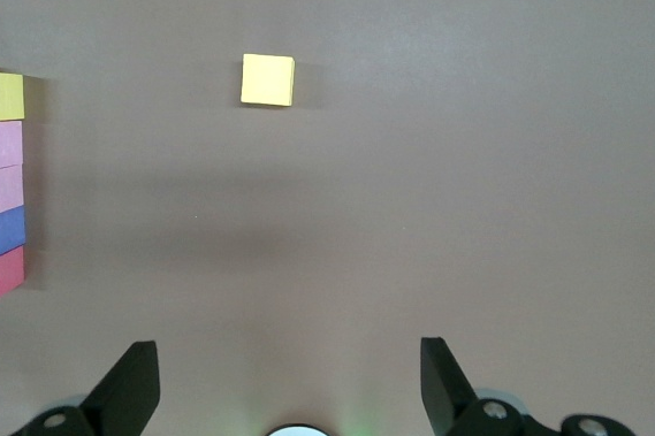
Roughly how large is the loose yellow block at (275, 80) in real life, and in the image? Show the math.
Actual size ≈ 6.5 cm
Endpoints: (242, 79), (294, 82)
Size in the image = √((294 - 242)² + (82 - 79)²) = 52 px
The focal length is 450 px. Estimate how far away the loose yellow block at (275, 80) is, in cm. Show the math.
Depth = focal length × actual size / size in the image = 450 × 6.5 / 52 = 56.2 cm
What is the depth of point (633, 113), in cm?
62.0
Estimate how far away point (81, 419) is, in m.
0.104
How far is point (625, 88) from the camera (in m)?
0.614
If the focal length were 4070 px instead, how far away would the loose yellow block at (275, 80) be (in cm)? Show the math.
Depth = focal length × actual size / size in the image = 4070 × 6.5 / 52 = 508.8 cm
